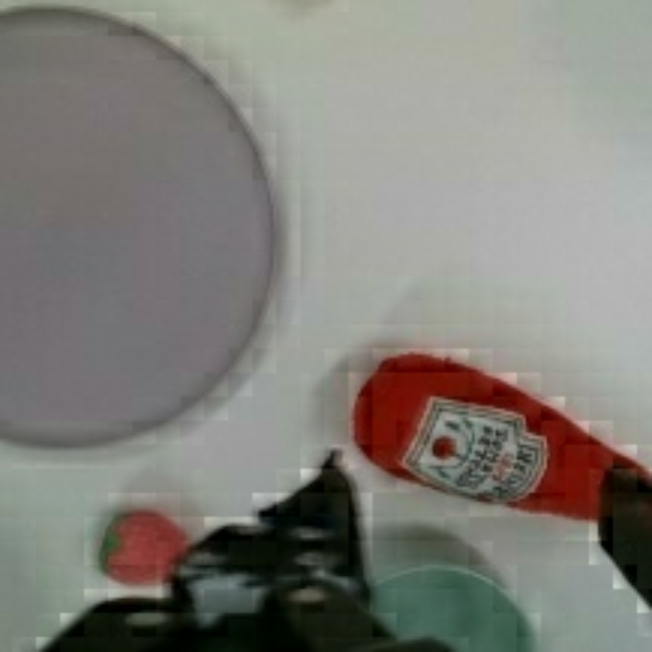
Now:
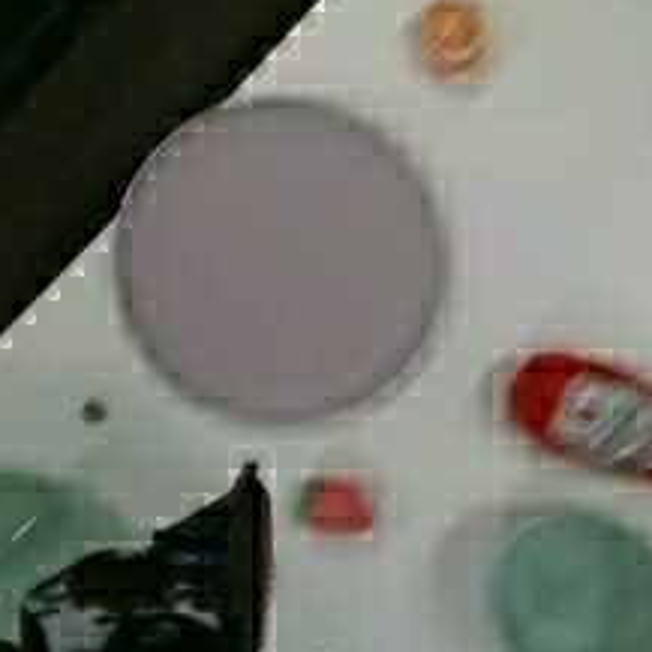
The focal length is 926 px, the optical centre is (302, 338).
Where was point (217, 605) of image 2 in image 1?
on the gripper
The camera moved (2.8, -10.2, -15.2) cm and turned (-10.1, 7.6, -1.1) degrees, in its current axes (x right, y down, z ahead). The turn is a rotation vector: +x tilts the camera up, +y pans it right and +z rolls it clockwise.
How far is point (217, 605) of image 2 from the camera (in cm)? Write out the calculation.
In image 1: it moves with the camera, so can't triangulate
Depth by eye ≈ 11.0 cm
